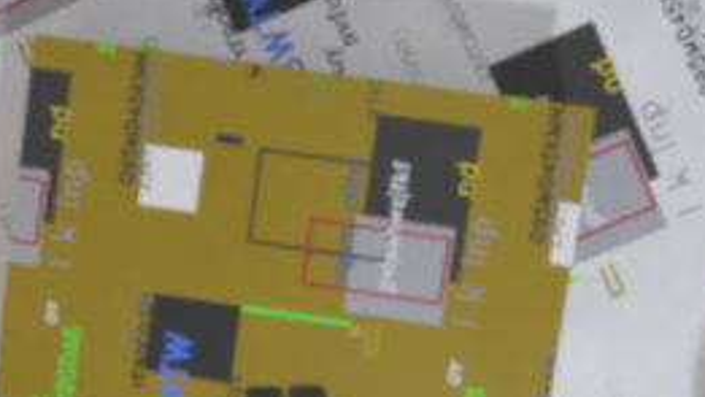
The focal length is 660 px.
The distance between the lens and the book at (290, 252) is 22.3 centimetres.
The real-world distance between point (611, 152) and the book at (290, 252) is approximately 11.7 centimetres.
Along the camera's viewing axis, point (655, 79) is 23.9 centimetres out.
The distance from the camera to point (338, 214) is 22.2 centimetres.
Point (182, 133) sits 21.4 centimetres from the camera.
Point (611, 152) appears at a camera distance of 24.2 centimetres.
